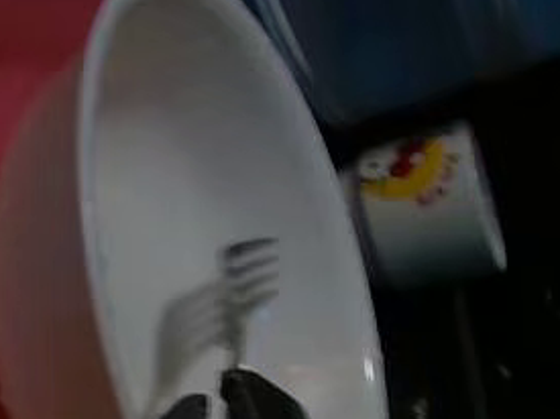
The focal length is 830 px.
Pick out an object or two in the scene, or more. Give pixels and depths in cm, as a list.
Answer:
- fork (235, 289): 22.0 cm

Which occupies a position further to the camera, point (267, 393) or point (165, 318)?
point (165, 318)

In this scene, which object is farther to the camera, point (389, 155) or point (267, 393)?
point (389, 155)

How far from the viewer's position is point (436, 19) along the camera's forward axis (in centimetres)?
41.8

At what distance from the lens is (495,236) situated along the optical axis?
48.4 centimetres

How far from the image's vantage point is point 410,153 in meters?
0.451

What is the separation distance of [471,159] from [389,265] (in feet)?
0.219

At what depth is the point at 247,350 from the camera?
21.5 cm

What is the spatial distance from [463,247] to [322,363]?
0.762 ft

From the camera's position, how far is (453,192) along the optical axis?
1.423 ft

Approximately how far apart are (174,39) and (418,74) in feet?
0.939

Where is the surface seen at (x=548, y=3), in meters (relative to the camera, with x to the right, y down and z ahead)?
(0.122, -0.095, 0.415)

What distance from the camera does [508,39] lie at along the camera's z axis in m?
0.422

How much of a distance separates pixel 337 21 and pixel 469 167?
99mm

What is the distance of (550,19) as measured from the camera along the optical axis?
421mm

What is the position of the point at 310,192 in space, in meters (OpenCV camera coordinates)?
(0.007, -0.004, 0.221)

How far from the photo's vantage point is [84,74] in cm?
12.4
